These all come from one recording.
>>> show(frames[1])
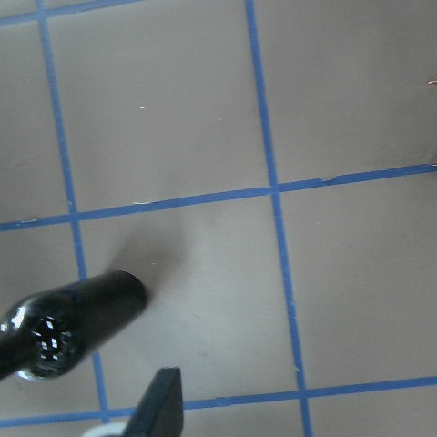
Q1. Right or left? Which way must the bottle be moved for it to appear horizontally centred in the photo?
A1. right

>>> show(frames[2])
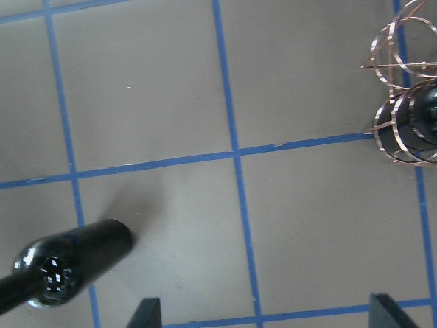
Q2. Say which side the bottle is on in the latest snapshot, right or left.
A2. left

